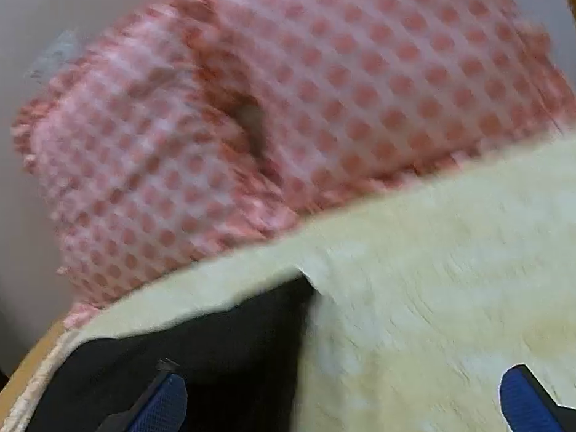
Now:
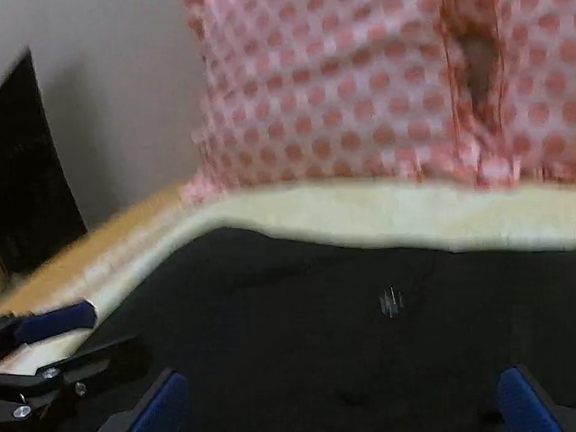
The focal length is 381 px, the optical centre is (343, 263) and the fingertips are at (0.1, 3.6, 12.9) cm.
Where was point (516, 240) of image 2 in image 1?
[286, 277]
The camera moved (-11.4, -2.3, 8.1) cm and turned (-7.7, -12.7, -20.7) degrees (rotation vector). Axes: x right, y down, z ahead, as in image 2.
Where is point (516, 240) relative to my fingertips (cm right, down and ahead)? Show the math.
Match in image 1: (286, 277)
Lens distortion: too large to triangulate
Depth: about 29.8 cm
Right of the camera: about 14.6 cm
Down from the camera: about -1.9 cm
Offset = (right, down, depth) - fingertips = (14.6, -1.9, 29.8) - (0.1, 3.6, 12.9) = (14.5, -5.5, 16.9) cm
Is that point where the fingertips would close? no
